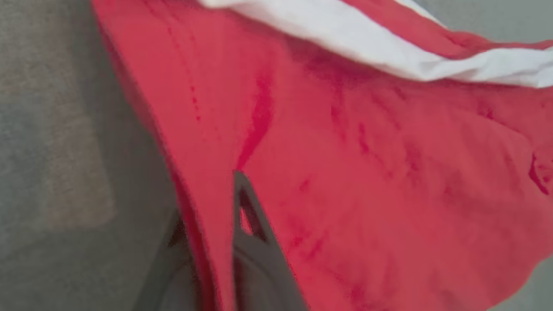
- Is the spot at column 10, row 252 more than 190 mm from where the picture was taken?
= no
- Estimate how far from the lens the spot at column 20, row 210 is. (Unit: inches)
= 4.1
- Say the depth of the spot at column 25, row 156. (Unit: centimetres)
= 10.5
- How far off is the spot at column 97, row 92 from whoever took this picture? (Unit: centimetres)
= 12.1
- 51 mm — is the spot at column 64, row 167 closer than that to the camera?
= no
